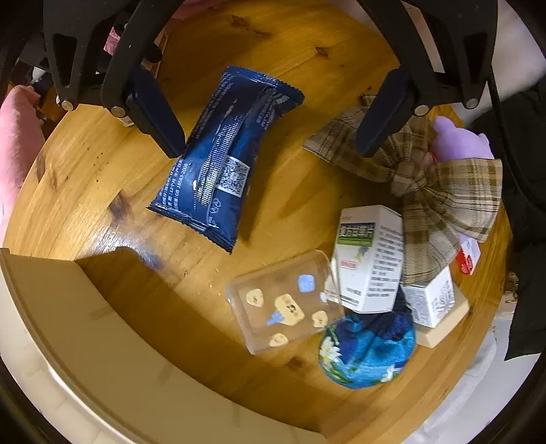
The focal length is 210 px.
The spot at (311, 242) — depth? 13.2 cm
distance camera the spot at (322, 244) 13.4 cm
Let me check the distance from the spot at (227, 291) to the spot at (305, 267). 5.0 cm
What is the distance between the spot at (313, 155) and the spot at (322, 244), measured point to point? 6.1 cm
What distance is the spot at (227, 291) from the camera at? 11.6 cm
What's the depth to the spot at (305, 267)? 12.8 cm
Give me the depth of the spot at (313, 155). 14.0 cm
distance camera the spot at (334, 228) 14.0 cm
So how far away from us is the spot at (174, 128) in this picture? 8.7 cm
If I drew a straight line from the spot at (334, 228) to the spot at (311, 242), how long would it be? 2.1 cm
